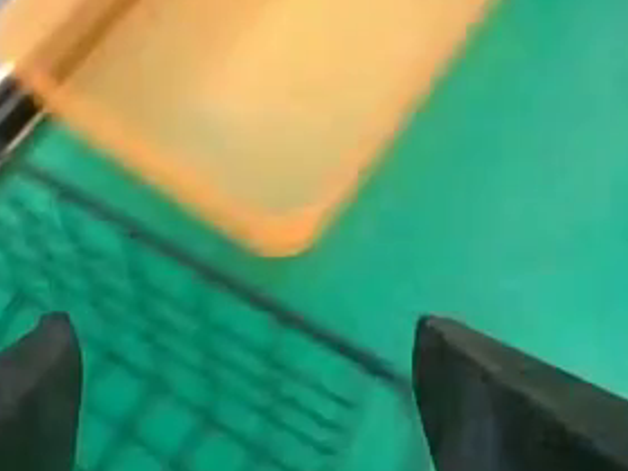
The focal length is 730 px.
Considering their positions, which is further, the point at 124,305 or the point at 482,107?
the point at 482,107

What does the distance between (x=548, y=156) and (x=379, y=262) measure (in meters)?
0.097

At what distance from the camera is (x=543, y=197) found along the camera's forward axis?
36.4 centimetres

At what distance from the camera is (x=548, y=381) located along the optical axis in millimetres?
88

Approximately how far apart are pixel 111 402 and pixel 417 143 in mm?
195

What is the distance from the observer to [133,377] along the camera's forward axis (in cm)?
33.3

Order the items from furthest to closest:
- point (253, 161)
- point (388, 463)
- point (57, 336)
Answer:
point (253, 161), point (388, 463), point (57, 336)

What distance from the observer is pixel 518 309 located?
34.4 cm

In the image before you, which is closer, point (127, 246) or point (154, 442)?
point (154, 442)

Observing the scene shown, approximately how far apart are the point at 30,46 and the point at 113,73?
0.051m

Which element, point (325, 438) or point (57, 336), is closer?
point (57, 336)

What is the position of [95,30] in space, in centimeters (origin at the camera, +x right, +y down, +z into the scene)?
(-12.4, -11.7, 39.8)

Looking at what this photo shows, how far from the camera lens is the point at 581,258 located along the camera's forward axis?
1.155 ft

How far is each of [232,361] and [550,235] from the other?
15.6 cm

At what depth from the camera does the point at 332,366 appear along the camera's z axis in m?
0.334

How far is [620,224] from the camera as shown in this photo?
1.174 feet

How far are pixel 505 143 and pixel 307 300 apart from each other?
0.125 meters

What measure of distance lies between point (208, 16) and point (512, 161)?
181 millimetres

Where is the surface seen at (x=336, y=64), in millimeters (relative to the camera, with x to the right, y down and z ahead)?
(10, -91, 395)

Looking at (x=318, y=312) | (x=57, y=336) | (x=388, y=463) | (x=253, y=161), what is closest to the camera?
(x=57, y=336)

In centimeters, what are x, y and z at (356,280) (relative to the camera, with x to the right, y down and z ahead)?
(1.8, 2.1, 35.0)

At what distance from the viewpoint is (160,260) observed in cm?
35.5

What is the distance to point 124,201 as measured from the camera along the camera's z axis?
369 millimetres
